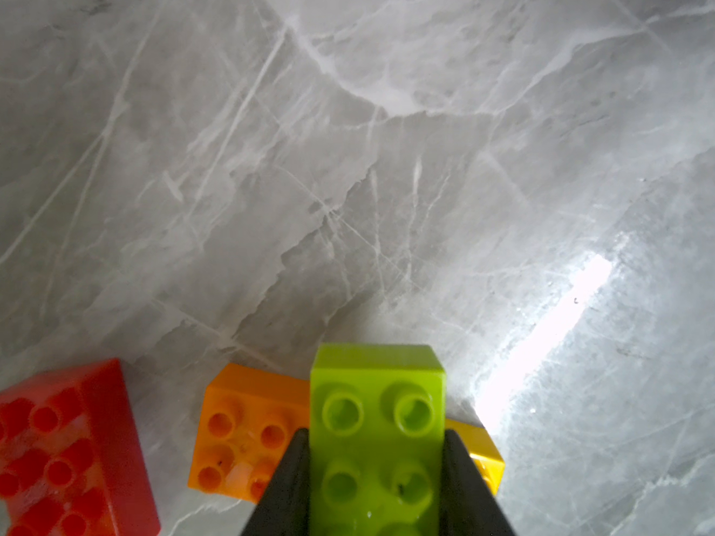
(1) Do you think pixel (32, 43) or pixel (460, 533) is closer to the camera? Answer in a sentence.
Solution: Weighing pixel (32, 43) against pixel (460, 533) for camera distance, the nearer is pixel (460, 533).
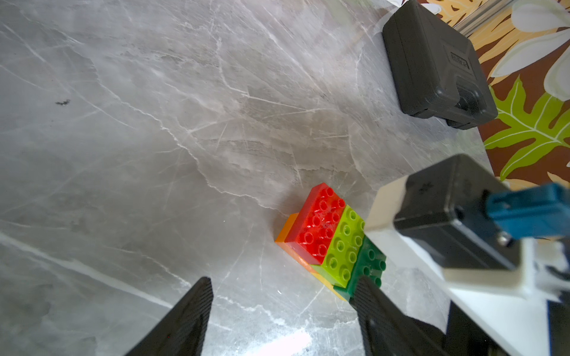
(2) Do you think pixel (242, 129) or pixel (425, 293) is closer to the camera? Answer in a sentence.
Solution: Weighing pixel (242, 129) against pixel (425, 293) for camera distance, the nearer is pixel (242, 129).
